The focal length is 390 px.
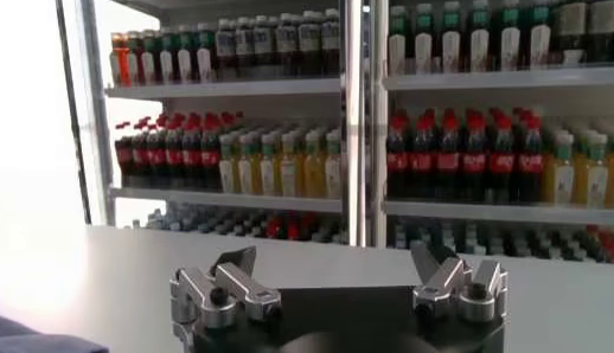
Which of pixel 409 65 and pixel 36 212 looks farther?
pixel 36 212

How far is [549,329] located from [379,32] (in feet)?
2.846

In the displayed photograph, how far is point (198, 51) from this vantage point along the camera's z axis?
50.73 inches

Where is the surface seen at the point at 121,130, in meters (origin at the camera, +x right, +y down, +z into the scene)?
(-0.681, -0.169, 1.472)

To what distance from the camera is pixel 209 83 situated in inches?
49.92

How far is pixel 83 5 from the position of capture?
6.746 feet

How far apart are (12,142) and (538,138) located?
289.6 centimetres

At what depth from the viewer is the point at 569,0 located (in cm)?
95.1

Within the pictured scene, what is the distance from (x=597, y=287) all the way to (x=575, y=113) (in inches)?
38.30

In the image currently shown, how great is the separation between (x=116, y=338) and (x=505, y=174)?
0.966 meters

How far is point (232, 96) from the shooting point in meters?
1.629

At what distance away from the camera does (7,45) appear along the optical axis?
237.9cm

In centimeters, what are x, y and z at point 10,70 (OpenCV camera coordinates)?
(-178.1, -63.8, 241.6)

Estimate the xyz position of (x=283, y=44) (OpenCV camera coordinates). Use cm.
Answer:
(-7.0, -40.8, 120.8)

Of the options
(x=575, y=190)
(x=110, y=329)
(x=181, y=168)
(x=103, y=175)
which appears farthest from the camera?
(x=103, y=175)

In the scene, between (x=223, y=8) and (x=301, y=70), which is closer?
(x=301, y=70)

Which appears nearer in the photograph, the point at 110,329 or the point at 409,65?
the point at 110,329

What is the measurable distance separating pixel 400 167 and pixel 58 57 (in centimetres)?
211.6

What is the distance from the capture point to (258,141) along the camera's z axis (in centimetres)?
129.1

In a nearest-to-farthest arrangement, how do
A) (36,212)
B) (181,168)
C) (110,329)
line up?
(110,329) → (181,168) → (36,212)

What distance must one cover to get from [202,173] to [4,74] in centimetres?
192.9

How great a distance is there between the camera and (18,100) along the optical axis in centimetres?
244.1

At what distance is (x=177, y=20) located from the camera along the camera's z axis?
1672mm
